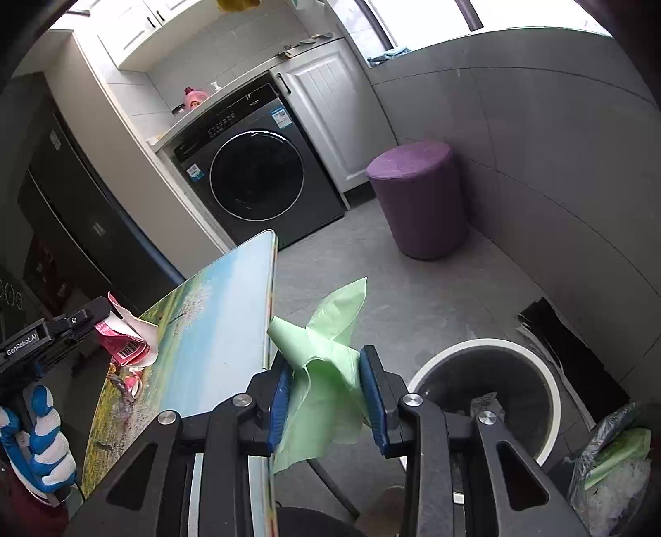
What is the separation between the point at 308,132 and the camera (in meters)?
1.074

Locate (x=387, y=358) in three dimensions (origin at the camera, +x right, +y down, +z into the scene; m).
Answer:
(0.174, 0.201, 0.689)

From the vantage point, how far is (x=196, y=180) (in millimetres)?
1094

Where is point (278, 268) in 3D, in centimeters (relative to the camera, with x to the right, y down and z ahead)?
(-24.9, -9.9, 130.2)

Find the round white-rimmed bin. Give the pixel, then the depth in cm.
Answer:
(491,396), 37.7 cm

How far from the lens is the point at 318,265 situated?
115.7 cm

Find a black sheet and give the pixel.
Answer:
[566,343]

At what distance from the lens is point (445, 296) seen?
0.730 metres

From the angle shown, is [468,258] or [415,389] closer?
[415,389]

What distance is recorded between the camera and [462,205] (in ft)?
2.473

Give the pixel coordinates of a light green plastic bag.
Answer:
[326,371]

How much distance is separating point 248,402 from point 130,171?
141.5 centimetres

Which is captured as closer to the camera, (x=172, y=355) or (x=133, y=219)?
(x=172, y=355)

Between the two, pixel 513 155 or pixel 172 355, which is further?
pixel 513 155

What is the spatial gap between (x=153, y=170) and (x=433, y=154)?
1.226 m

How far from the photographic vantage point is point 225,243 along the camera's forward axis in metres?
1.351

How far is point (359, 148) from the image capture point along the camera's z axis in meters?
1.169

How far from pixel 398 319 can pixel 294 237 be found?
2.727 feet

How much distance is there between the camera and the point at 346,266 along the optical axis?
41.63 inches

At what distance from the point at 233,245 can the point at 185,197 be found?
397 mm
